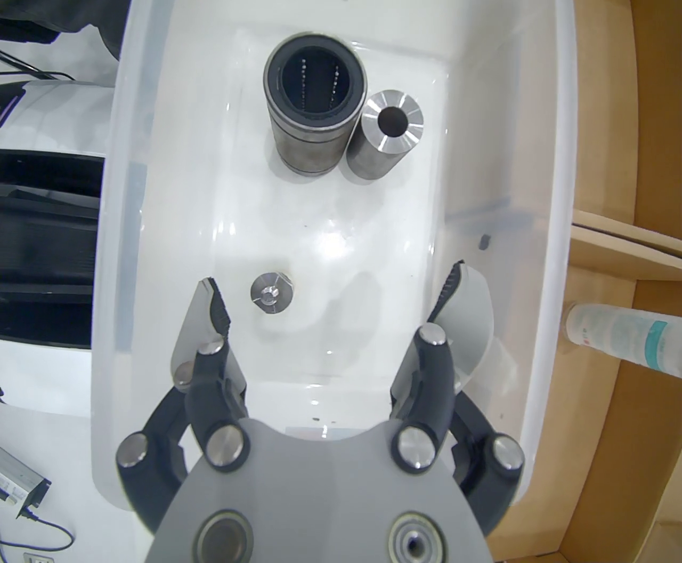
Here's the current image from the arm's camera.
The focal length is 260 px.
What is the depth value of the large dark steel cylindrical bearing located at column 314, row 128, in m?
0.124
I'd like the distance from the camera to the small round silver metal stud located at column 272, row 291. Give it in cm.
14.6
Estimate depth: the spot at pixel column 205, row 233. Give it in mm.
187
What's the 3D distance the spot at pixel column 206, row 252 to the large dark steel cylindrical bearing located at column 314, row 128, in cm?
12.0
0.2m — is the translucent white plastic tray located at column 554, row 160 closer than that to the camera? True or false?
True
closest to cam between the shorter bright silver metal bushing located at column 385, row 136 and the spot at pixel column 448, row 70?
shorter bright silver metal bushing located at column 385, row 136
